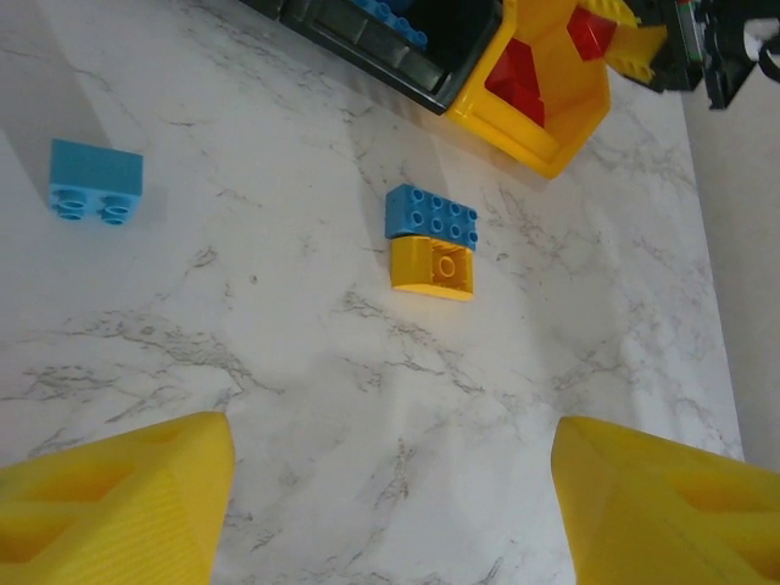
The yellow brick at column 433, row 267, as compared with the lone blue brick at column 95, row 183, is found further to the right in the image.
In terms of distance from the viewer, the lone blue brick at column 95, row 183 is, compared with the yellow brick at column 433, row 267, closer.
